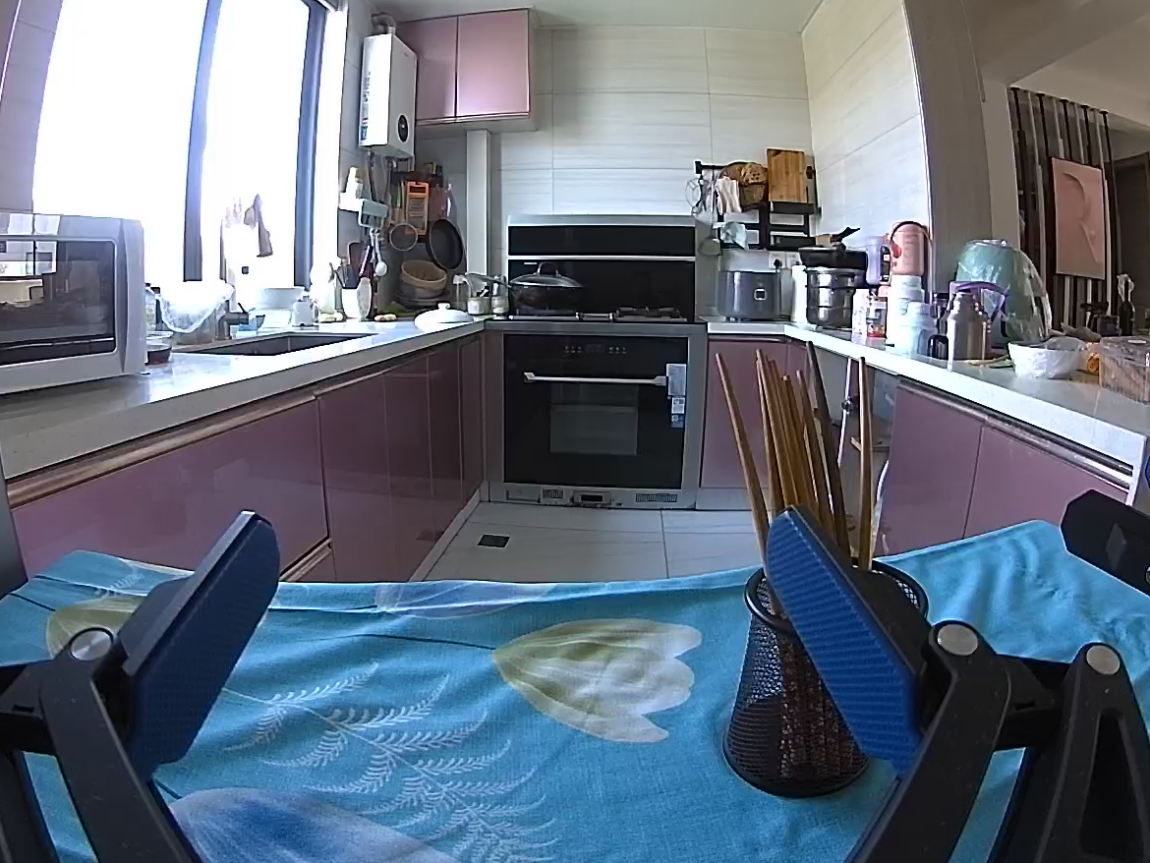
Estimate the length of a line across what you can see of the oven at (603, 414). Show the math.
Actual span ~ 88.5 cm
Edge pixels: (491, 412), (702, 416)
Span in the image = sqrt((702 - 491)**2 + (416 - 412)**2) = 211 px
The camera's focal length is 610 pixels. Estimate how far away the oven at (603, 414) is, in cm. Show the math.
Distance = focal length * actual span / span in the image = 610 * 88.5 / 211 = 255.9 cm
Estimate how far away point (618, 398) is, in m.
2.471
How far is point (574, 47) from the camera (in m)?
2.901
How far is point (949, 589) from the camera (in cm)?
36.8
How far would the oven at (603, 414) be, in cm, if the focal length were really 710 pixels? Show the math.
Distance = focal length * actual span / span in the image = 710 * 88.5 / 211 = 297.8 cm
